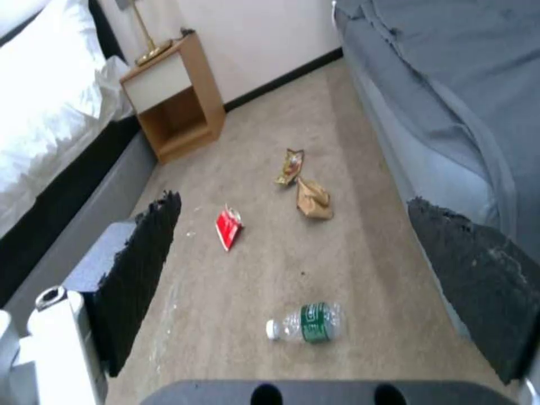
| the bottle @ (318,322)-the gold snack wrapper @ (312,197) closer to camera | bottle |
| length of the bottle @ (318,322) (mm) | 184 |
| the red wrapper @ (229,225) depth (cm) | 99 |
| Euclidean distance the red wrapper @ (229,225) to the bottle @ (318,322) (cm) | 49 |
